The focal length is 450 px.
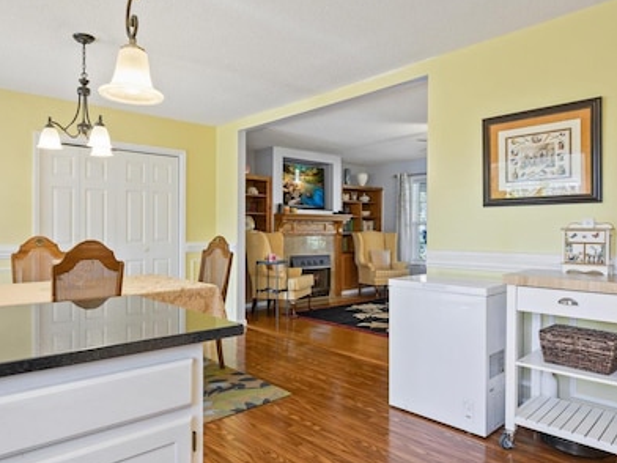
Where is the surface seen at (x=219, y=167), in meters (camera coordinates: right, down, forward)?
(-1.12, -0.79, 5.51)

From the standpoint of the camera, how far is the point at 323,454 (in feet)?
7.46

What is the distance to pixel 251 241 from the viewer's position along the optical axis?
624 cm

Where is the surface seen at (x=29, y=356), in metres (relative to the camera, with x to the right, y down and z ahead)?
(-0.56, 0.25, 0.86)

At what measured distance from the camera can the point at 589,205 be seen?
267cm

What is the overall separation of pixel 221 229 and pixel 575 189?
150 inches

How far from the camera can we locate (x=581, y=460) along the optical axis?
2313mm

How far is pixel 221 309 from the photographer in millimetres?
3175

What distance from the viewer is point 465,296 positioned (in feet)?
8.46

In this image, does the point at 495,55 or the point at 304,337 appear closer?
the point at 495,55

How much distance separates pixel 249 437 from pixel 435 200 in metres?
2.05

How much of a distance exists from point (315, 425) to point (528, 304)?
1328 mm

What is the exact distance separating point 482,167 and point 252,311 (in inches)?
156

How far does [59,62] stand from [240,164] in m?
2.31

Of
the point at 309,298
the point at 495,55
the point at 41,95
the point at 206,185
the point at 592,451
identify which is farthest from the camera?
the point at 309,298

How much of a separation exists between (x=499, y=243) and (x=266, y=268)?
11.5ft

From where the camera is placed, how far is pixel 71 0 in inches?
93.7

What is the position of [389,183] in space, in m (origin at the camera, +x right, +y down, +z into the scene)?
(1.53, -0.92, 8.79)

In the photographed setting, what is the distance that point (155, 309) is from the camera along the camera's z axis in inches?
56.4

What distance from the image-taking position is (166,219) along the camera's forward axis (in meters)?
5.11

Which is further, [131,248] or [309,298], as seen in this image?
[309,298]

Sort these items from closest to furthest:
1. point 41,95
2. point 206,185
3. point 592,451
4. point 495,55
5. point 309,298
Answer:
point 592,451 < point 495,55 < point 41,95 < point 206,185 < point 309,298

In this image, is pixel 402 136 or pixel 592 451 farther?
pixel 402 136
